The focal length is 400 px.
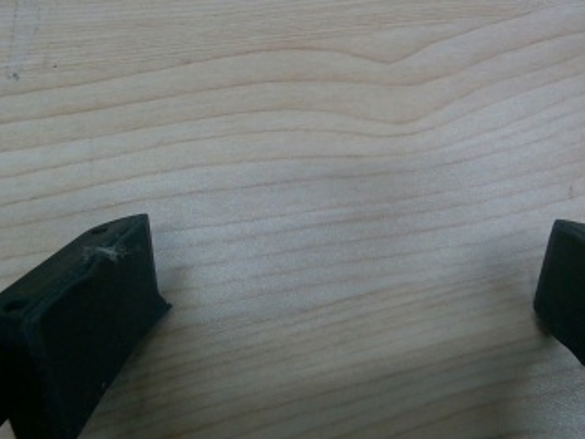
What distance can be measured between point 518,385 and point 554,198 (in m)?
0.052

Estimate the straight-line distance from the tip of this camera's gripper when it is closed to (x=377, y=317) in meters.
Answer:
0.026

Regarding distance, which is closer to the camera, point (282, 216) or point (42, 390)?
point (42, 390)

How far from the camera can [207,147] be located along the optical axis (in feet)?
0.378

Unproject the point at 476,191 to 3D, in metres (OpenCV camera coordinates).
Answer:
(0.051, -0.008, 0.107)

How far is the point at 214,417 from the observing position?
3.36 inches

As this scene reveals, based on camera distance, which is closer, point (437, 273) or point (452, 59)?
point (437, 273)

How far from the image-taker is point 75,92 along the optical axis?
125 mm

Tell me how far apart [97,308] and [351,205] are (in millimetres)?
65

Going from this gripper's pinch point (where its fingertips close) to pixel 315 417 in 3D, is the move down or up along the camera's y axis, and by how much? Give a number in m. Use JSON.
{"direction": "down", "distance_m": 0.036}

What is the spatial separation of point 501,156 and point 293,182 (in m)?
0.061

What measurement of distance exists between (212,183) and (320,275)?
1.54 inches

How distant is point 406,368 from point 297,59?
0.322 feet

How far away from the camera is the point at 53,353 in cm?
5.8

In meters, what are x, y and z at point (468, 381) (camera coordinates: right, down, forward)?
(0.039, 0.036, 0.087)

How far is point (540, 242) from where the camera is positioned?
100mm

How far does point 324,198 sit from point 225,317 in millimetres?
40

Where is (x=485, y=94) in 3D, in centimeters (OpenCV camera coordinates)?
(6.1, -3.9, 12.1)

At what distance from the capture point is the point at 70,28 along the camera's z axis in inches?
5.38

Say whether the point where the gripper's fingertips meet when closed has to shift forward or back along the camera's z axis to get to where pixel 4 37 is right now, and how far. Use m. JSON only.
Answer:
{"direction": "forward", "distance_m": 0.023}

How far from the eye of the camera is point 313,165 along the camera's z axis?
0.112 m

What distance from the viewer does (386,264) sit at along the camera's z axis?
0.324 feet

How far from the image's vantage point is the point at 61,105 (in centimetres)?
12.3

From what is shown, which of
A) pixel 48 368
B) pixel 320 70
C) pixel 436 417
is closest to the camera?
pixel 48 368

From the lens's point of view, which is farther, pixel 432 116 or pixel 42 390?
pixel 432 116

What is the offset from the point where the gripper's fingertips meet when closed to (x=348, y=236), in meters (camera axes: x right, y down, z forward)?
(0.000, -0.002, -0.010)

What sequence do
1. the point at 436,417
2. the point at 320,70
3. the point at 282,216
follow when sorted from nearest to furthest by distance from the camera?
1. the point at 436,417
2. the point at 282,216
3. the point at 320,70
